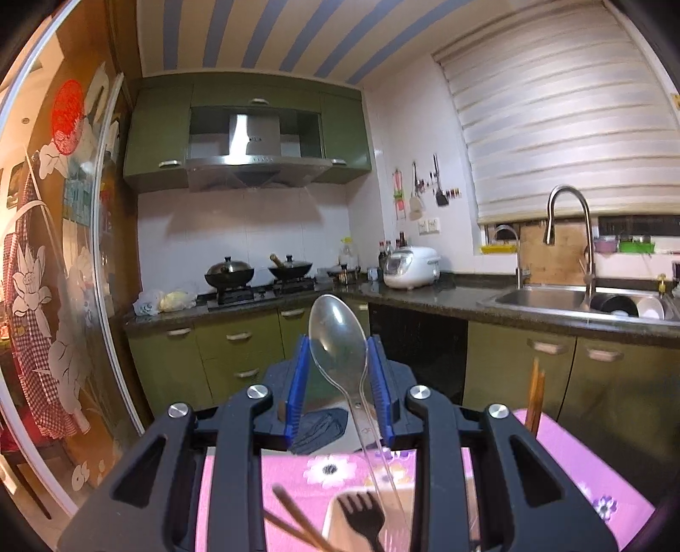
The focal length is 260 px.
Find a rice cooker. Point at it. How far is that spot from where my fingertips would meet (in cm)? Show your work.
Where the fingertips would meet: pixel (336, 347), depth ~ 13.1 cm
Rice cooker: pixel (410, 263), depth ~ 129.0 cm
Forward = object depth - fingertip depth = 129.0 - 13.1 = 115.9 cm
Right of the fingertips ~ 37.1 cm
Down from the fingertips ~ -11.2 cm
Straight-line distance = sqrt(forward**2 + right**2 + down**2) = sqrt(115.9**2 + 37.1**2 + (-11.2)**2) = 122.2 cm
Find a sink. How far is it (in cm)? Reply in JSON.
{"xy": [553, 297], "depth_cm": 72.8}
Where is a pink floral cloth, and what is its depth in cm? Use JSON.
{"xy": [340, 467], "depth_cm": 31.1}
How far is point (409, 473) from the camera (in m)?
0.277
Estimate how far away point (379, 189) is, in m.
1.858
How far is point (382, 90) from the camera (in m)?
1.708
